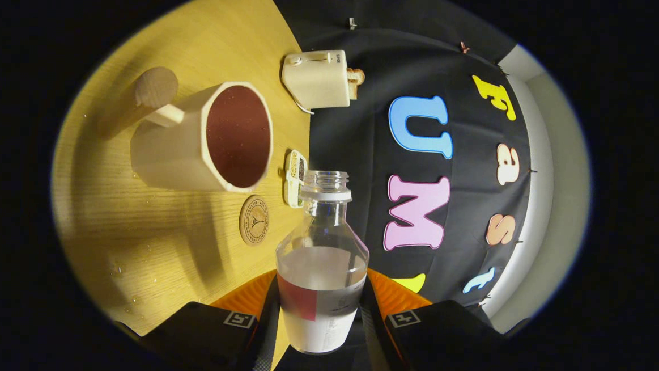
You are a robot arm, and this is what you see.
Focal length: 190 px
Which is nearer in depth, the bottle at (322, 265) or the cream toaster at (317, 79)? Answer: the bottle
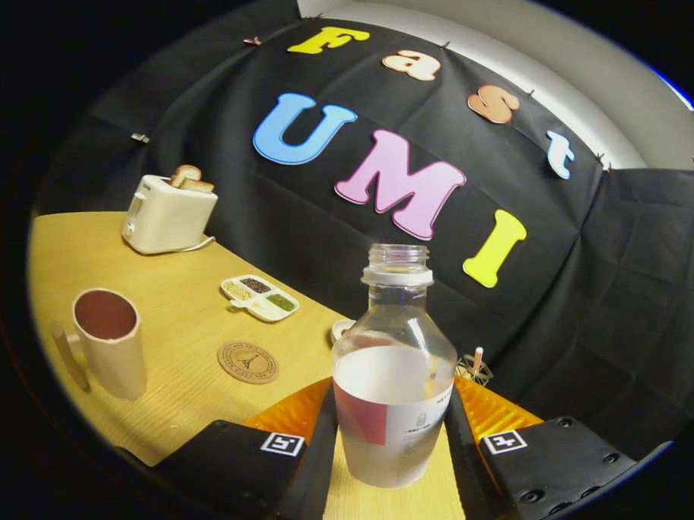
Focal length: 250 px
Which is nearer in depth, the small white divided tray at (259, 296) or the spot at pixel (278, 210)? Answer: the small white divided tray at (259, 296)
